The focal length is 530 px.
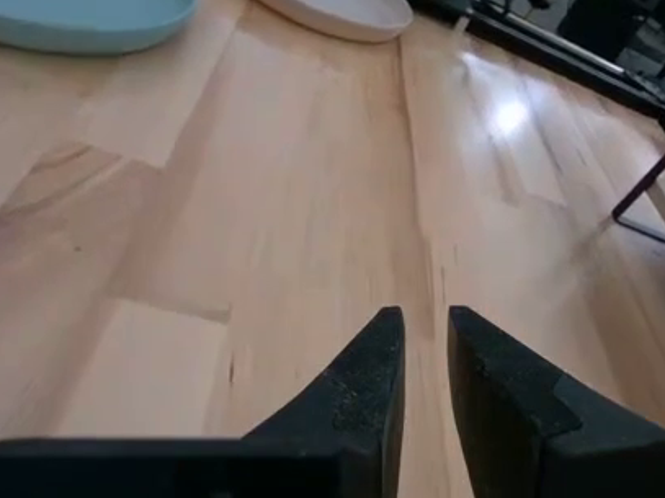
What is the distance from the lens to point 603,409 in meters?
0.062

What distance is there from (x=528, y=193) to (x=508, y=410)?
0.342 meters

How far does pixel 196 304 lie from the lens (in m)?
0.211

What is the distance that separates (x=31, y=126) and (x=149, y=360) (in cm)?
12.8

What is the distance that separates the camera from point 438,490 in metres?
0.192

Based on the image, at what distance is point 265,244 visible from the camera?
247 millimetres

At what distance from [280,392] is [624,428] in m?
0.152

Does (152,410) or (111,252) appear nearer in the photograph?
(152,410)

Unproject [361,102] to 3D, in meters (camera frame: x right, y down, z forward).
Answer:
(0.022, -0.106, 0.379)

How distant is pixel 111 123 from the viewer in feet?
0.872

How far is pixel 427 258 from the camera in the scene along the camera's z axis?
282mm

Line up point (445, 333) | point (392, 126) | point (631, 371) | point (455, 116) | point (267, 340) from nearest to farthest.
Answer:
point (267, 340) < point (445, 333) < point (631, 371) < point (392, 126) < point (455, 116)

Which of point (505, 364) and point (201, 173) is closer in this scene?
point (505, 364)

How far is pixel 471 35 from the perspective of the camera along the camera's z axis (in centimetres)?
59.2

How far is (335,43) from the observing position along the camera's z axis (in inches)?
17.10

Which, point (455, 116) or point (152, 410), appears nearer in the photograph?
point (152, 410)

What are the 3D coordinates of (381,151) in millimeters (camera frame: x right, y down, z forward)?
(33, -64, 342)

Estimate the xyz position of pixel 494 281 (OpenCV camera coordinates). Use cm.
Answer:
(9.1, 1.8, 29.1)

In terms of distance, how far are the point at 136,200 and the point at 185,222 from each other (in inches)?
0.90

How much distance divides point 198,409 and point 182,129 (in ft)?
0.510

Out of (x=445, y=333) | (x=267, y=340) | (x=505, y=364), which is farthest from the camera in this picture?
(x=445, y=333)

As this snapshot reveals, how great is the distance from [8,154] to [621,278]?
0.356 metres

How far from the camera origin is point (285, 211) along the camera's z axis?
0.875 feet
